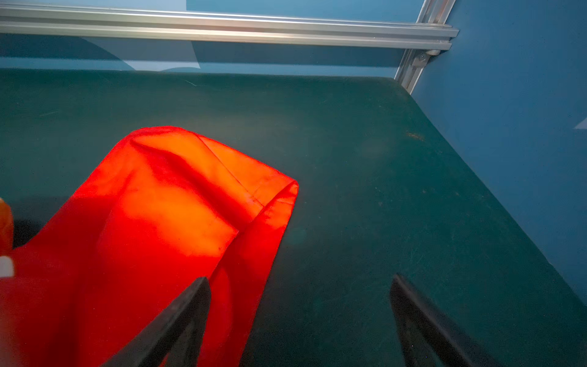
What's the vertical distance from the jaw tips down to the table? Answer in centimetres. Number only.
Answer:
7.7
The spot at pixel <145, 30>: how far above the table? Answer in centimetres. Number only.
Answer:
7.2
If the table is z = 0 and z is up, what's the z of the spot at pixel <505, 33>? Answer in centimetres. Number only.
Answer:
12.1
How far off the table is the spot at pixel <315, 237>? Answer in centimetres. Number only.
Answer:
0.0
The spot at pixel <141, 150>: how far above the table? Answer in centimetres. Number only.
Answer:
2.5
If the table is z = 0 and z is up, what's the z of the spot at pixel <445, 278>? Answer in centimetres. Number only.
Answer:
0.0
